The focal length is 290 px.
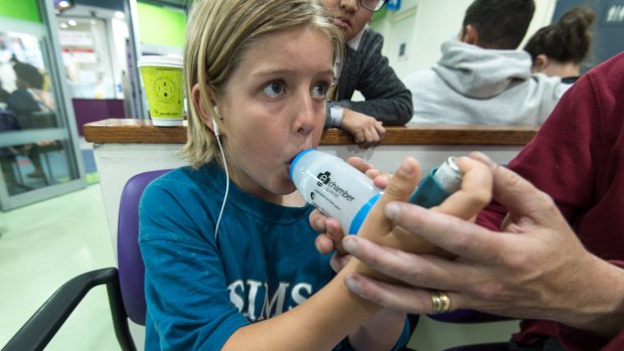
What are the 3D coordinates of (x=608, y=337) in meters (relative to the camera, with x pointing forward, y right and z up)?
(0.46, 0.48, -0.26)

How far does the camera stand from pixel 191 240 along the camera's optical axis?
48 cm

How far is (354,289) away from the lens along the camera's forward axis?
322 mm

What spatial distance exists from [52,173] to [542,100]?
3.97 metres

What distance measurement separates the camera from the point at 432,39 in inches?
135

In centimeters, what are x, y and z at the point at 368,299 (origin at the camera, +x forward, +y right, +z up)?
(32, 6, -14)

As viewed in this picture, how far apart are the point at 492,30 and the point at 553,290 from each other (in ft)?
4.40

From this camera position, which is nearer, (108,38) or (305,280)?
(305,280)

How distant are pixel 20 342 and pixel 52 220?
7.72 ft

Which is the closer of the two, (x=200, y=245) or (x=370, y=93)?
(x=200, y=245)

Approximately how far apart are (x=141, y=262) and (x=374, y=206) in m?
0.58

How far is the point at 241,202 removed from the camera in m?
0.57

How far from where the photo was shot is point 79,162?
2.90 m

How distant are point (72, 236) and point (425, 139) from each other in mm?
2385

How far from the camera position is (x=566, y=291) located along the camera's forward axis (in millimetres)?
364

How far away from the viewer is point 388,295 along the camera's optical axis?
0.31 meters

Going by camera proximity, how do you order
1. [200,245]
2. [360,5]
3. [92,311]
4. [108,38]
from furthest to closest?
[108,38]
[92,311]
[360,5]
[200,245]

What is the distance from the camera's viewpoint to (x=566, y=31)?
1614 mm

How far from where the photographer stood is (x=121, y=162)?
30.1 inches

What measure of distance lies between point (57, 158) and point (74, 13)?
174 inches

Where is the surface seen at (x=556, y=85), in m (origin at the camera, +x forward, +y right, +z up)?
(1.32, 1.13, 0.41)

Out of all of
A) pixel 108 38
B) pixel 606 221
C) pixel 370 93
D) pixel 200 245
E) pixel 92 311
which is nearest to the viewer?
pixel 200 245

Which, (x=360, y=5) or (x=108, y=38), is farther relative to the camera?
(x=108, y=38)
